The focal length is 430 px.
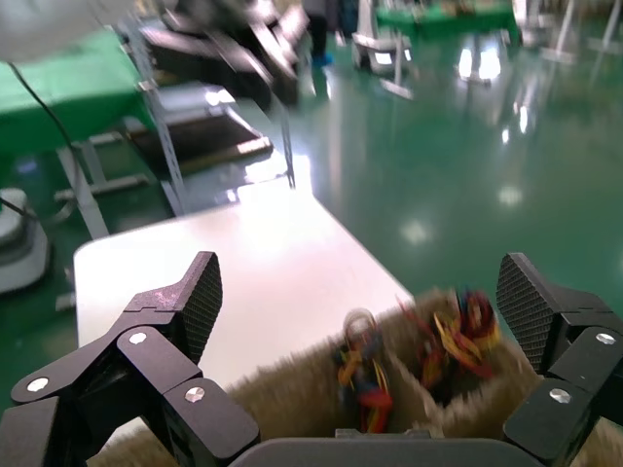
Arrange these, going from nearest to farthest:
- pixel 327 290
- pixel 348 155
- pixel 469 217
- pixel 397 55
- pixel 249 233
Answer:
pixel 327 290, pixel 249 233, pixel 469 217, pixel 348 155, pixel 397 55

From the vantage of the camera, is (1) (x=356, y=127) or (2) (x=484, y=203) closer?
(2) (x=484, y=203)

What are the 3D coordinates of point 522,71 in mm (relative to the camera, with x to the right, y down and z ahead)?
(1944, -1495, 3821)

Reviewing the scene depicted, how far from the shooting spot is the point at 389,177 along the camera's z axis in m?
2.457

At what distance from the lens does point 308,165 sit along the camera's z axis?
262.5cm

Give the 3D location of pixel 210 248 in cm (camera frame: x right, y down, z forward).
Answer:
(-22.3, 3.4, 95.8)

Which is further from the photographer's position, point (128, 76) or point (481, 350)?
point (128, 76)

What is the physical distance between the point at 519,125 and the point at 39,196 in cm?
309.6

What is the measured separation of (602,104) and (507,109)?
75.4cm

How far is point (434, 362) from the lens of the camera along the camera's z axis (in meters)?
0.402

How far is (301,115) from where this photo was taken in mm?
3311

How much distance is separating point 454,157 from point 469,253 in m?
0.943

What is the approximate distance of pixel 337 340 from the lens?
384mm

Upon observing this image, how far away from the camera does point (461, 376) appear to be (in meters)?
0.394

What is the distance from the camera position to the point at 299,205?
1.061m

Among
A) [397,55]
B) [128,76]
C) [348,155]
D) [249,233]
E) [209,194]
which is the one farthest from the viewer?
[397,55]

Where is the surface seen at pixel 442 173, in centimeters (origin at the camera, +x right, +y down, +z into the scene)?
(76.9, -35.1, 246.0)

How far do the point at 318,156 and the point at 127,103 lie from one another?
1.534 m

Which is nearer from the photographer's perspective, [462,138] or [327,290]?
[327,290]

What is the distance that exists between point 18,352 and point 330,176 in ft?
5.531

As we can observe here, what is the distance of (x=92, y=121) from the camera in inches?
52.20

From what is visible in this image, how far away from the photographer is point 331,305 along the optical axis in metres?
0.775

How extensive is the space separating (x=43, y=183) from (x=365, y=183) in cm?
196.5
